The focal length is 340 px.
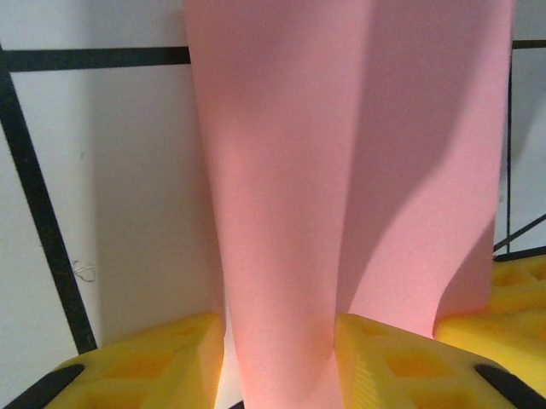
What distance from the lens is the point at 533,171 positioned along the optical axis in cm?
19.0

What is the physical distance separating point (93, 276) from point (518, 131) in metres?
0.20

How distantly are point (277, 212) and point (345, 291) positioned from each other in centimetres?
3.6

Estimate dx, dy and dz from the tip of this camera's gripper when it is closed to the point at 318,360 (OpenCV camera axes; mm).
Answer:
(13, 13, 10)

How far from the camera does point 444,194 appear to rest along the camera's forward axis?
106 mm

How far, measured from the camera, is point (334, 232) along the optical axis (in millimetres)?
96

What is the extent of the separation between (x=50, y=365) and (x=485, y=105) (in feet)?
0.45

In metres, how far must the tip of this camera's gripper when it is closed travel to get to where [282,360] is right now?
0.01

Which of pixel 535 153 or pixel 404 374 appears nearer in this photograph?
pixel 404 374

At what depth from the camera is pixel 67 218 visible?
0.07m

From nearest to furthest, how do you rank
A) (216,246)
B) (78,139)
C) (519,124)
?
(78,139)
(216,246)
(519,124)

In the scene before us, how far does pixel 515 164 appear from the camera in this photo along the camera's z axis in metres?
0.18

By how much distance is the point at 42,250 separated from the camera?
0.07 metres

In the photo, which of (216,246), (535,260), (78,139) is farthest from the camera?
(535,260)

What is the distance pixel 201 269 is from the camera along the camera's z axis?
3.52 inches

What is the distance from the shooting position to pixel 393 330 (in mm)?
79

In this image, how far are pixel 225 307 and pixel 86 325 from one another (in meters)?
0.04

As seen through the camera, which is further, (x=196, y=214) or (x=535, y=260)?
(x=535, y=260)

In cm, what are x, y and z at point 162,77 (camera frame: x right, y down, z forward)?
(-2.5, -3.0, 7.8)

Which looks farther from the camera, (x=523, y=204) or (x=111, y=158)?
(x=523, y=204)

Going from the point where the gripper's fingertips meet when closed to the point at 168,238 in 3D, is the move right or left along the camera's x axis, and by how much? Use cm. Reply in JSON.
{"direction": "left", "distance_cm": 2.7}

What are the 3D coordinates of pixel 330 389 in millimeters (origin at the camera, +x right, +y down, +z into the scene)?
(19, 60, 109)

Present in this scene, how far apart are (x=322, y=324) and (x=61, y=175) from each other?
0.259 feet

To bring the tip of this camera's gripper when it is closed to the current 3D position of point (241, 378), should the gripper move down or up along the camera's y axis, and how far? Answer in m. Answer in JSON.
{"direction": "down", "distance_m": 0.018}

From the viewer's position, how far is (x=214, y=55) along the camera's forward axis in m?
0.08

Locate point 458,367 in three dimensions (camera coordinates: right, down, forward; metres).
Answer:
(0.035, 0.031, 0.063)
